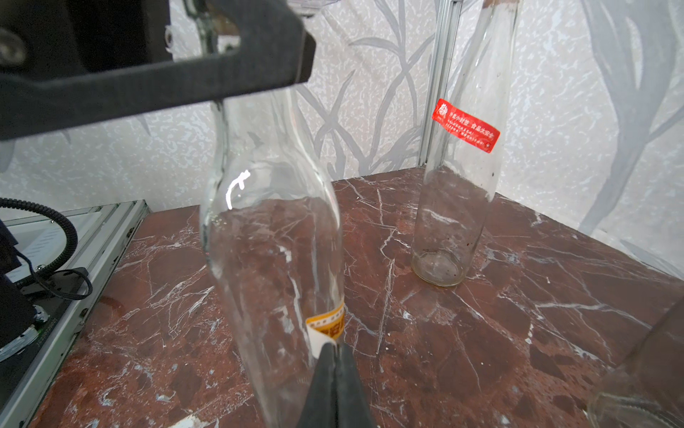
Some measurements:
Input: At what distance from the camera does pixel [499, 316] appear, in centimeters? Format: JSON
Output: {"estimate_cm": 27.1}
Input: How far does the camera sit from the table at pixel [518, 296], in centimeters? Format: JSON
Output: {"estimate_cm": 29.3}
Input: Can you tell how far pixel [457, 120] is from the camera, in centimeters? Format: JSON
Output: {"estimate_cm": 22.9}
Input: Order pixel [345, 146] and pixel [502, 40] by distance to the camera: which is closest? Format: JSON
Output: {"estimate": "pixel [502, 40]"}
Input: Check if pixel [441, 413] is closer to camera than pixel [276, 83]. Format: JSON
Output: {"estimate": false}
